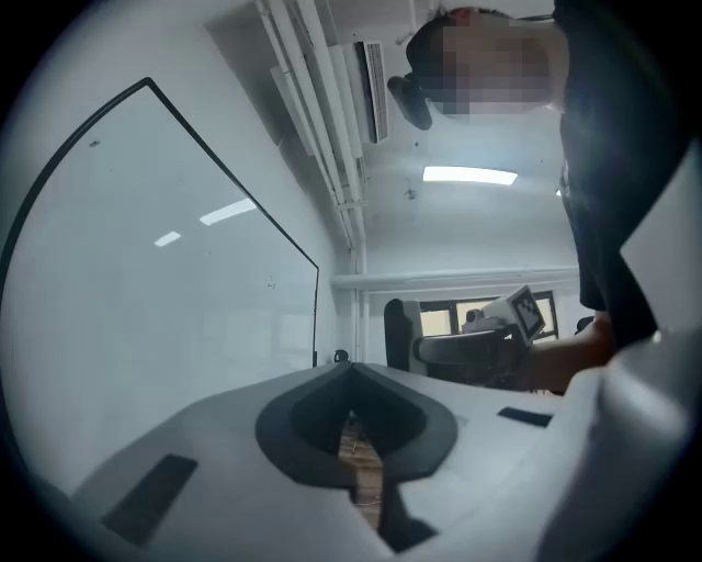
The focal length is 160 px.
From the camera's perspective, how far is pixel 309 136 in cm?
112.0

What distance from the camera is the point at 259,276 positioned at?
1.920ft

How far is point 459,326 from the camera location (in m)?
2.756

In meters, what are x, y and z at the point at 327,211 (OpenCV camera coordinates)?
(-0.386, -1.115, 2.500)

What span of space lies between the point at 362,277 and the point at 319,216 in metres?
1.082

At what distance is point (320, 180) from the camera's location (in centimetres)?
210.7

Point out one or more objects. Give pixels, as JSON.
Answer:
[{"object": "whiteboard", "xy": [144, 276]}]

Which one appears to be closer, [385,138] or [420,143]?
[385,138]

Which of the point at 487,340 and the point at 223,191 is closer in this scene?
the point at 487,340

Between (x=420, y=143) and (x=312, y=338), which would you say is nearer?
(x=312, y=338)

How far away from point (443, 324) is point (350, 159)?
301.3 centimetres

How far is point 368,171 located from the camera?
2.128 m

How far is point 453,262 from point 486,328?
3.045 metres

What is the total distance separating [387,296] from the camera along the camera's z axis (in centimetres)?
277.9

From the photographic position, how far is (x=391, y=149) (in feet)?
6.007

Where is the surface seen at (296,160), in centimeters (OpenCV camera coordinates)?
(-58.5, -128.5, 148.7)

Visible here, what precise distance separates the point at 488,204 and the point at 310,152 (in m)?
3.124

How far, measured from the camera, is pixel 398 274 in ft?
7.961
